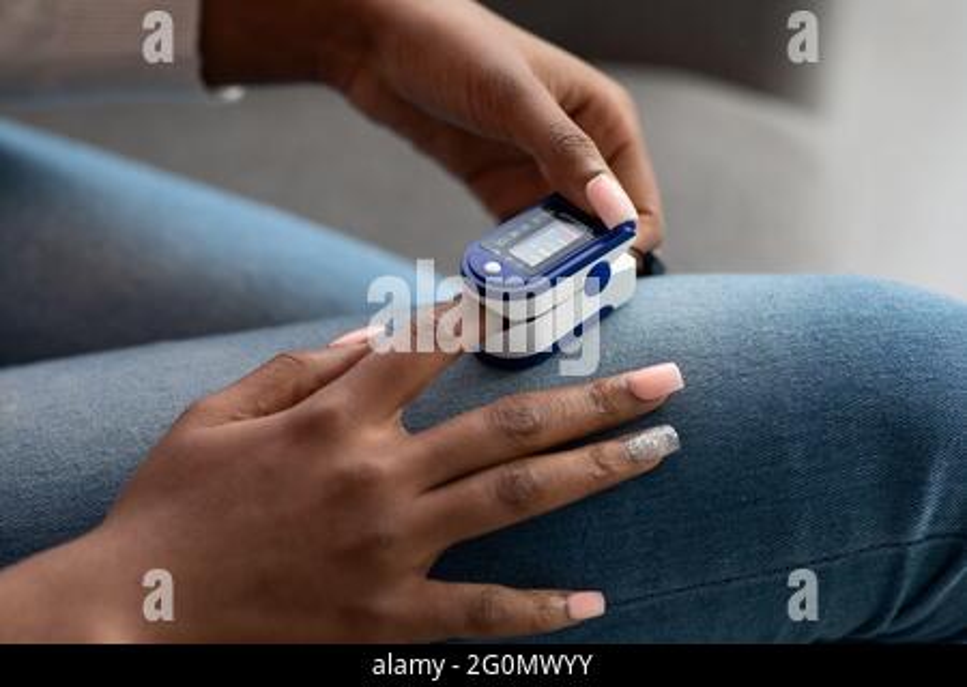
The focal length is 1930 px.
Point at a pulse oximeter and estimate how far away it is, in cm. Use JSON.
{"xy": [544, 280], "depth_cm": 51.1}
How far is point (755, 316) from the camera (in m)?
0.529
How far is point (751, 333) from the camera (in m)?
0.524
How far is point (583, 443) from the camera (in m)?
0.509
